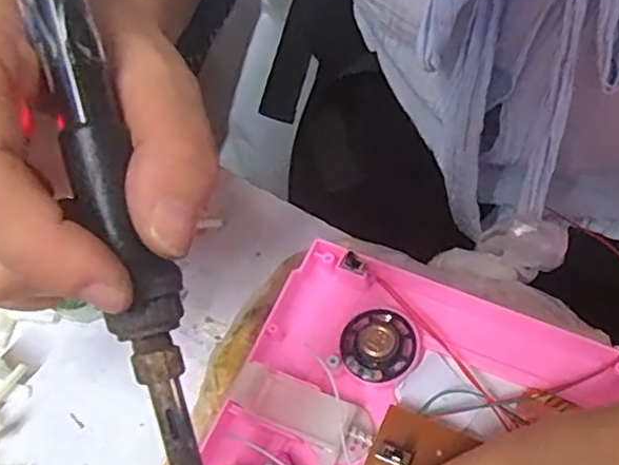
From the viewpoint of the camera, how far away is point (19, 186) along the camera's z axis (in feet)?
0.492

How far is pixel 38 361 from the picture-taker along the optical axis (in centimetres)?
29.2

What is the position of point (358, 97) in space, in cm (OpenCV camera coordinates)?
(3.4, -8.0, 40.8)

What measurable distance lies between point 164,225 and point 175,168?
0.015m

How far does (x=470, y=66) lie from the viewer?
26.0cm

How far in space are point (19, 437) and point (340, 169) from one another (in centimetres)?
23.6

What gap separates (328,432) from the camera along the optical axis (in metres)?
0.215

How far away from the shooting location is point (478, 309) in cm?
23.8

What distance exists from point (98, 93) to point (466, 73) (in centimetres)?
14.8

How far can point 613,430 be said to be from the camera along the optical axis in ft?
0.505

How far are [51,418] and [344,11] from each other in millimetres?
295

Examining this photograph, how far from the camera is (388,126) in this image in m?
0.391

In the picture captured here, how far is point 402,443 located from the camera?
0.685 feet

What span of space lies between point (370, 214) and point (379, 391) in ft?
0.580

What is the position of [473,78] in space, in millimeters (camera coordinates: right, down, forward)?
(68, -60, 262)

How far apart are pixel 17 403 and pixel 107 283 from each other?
0.158m

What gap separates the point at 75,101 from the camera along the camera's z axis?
177mm

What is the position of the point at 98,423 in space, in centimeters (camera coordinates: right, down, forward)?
(-8.7, 8.2, 27.1)
